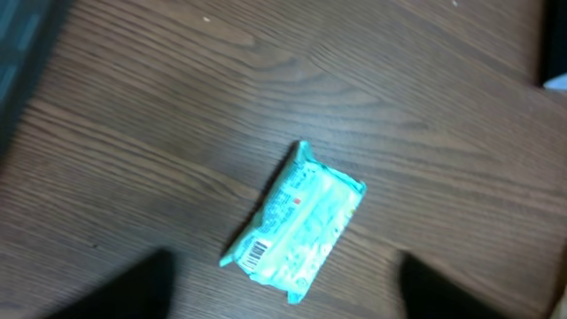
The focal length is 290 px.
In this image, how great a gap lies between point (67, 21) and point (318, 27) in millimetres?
209

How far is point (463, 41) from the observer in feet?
0.939

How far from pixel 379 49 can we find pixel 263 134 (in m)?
0.138

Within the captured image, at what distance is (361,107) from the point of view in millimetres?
273

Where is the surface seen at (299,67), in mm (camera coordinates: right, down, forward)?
(13, -84, 261)

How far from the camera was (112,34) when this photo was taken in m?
0.236

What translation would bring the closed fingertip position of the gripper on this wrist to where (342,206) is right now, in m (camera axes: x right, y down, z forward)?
(0.050, 0.005, 0.149)

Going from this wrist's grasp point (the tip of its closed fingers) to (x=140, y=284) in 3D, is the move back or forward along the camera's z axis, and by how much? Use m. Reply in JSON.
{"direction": "back", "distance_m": 0.024}

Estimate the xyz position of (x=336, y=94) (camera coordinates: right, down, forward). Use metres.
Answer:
(0.048, -0.061, 0.268)

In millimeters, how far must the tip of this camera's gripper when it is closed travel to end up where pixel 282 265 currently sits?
162

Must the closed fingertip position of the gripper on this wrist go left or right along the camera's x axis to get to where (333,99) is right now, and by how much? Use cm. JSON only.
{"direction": "right", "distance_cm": 4.7}

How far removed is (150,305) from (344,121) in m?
0.226

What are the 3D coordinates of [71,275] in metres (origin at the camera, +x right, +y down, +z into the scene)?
(-0.180, 0.097, 0.240)

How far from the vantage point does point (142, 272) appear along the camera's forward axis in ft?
0.241

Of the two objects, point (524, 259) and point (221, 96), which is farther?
point (524, 259)

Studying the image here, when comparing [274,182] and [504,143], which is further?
[504,143]

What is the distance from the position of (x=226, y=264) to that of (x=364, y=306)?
14.4cm

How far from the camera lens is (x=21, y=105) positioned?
220 mm

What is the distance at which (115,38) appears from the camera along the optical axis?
236 millimetres

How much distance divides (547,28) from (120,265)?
481 mm

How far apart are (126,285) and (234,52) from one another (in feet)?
0.731

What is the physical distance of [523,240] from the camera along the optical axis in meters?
0.310

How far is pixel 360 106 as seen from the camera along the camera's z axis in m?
0.272

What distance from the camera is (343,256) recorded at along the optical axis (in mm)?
278

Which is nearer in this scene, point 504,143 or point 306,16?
point 306,16
